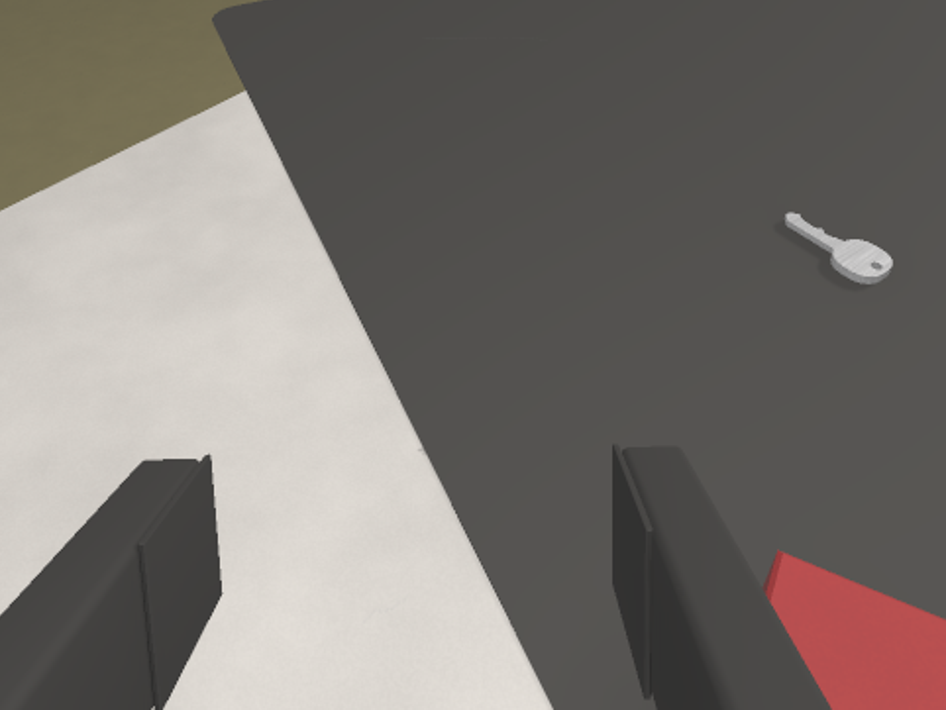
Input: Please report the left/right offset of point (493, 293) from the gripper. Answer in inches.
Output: Estimate: 0.5 in right.
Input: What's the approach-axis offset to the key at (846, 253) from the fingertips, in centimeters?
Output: Roughly 18.8 cm.
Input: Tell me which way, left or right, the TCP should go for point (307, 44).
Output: For point (307, 44), it's left.
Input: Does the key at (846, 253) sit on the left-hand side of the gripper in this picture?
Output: no
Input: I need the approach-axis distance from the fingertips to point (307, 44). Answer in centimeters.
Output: It's 33.8 cm.
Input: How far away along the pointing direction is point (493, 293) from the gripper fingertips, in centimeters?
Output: Looks like 17.8 cm.
